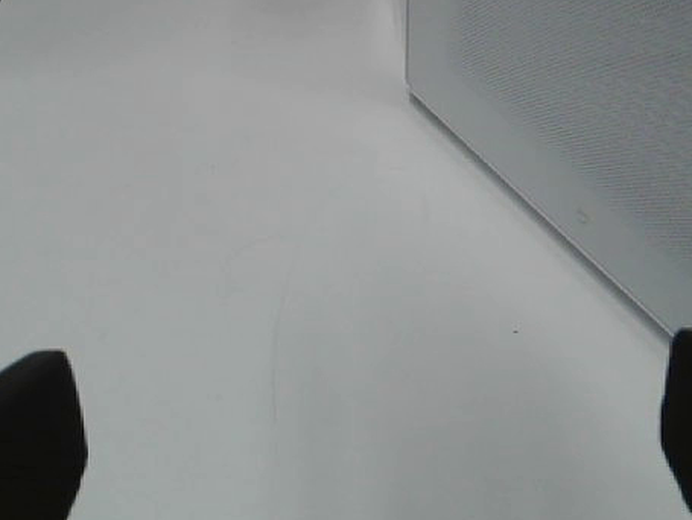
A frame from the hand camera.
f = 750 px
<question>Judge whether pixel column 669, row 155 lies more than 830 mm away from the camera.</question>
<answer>no</answer>
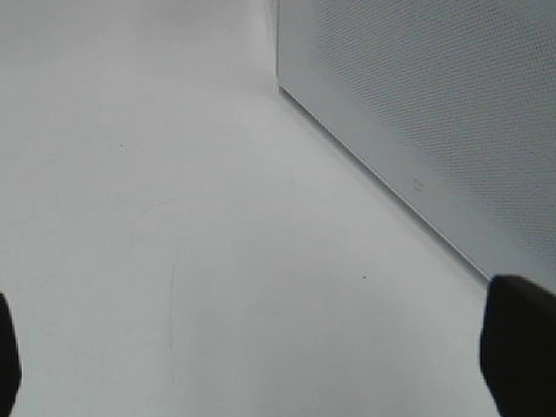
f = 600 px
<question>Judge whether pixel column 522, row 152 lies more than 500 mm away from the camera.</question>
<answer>no</answer>
